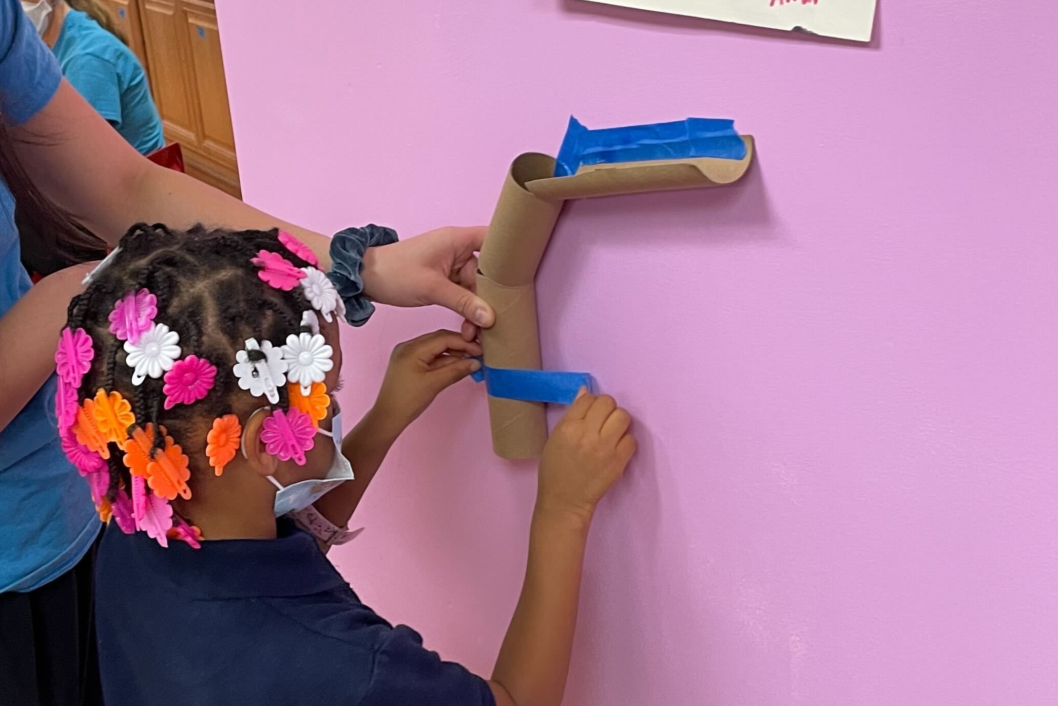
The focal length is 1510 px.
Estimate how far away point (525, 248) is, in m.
1.036
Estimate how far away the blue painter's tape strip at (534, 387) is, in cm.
106.8
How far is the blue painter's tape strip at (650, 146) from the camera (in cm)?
91.2
